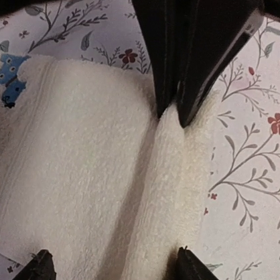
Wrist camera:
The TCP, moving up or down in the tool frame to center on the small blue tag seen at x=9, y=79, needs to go 3 inches up.
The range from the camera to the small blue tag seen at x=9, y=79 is 6 inches.
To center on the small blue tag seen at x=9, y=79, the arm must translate left.
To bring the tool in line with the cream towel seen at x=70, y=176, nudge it left.
